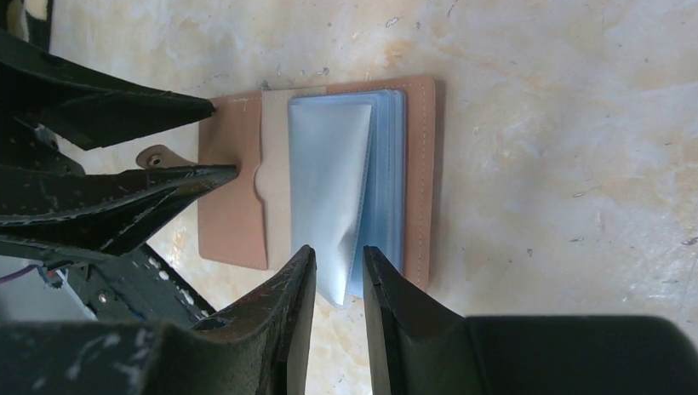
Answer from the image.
What distance separates the surface at 173,242 from the camera?
a) 0.288 m
b) 0.199 m
=> a
What distance separates the surface at 354,363 from the camera?
a) 0.095 m
b) 0.208 m
c) 0.458 m
d) 1.007 m
=> b
What distance separates the surface at 587,262 from the camera?
a) 0.212 m
b) 0.140 m
c) 0.093 m
d) 0.061 m
=> b
What distance separates the surface at 528,204 from the camera?
a) 0.097 m
b) 0.148 m
=> b
What distance separates the surface at 260,168 from the camera?
a) 0.332 m
b) 0.216 m
=> b
What distance separates the surface at 435,305 from the camera?
a) 0.138 m
b) 0.087 m
=> b
camera to the surface at 665,147 distance pls
a) 0.123 m
b) 0.017 m
c) 0.033 m
d) 0.064 m
=> a
